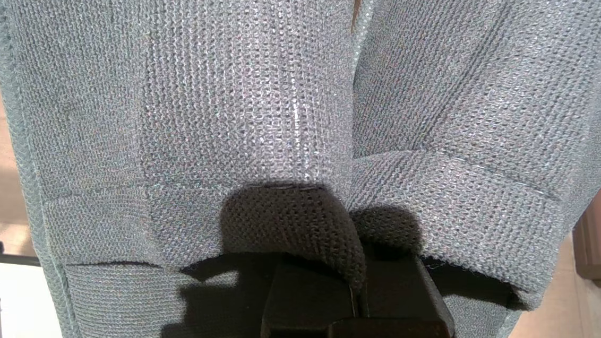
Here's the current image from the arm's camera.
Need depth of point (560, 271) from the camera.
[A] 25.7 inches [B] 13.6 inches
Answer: [A]
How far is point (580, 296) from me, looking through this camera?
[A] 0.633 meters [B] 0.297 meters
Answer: [A]
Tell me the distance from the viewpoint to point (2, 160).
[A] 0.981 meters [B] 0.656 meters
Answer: [B]
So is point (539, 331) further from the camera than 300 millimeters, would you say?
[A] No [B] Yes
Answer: [B]
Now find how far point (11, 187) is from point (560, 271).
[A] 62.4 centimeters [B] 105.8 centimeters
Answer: [B]
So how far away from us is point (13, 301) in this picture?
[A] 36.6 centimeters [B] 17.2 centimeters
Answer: [A]
